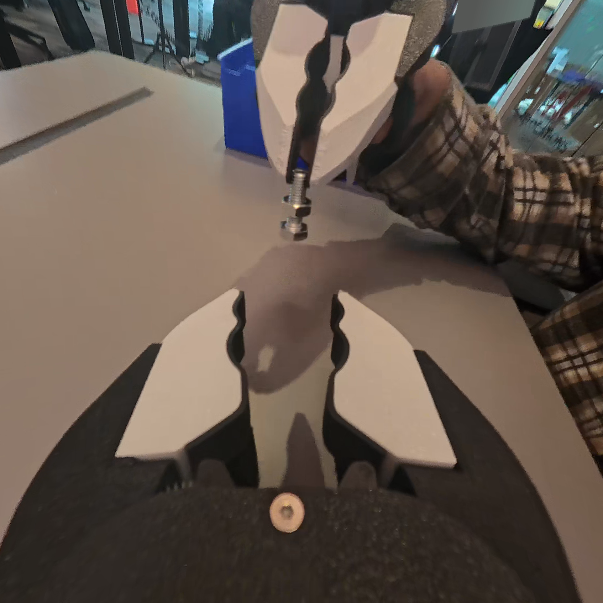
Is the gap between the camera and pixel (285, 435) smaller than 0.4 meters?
yes

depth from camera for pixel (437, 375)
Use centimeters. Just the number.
8.4

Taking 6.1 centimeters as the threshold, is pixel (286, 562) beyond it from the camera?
no

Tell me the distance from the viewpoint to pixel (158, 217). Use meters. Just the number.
0.294

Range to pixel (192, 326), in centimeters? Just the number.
9.8

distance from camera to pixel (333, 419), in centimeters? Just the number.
7.0

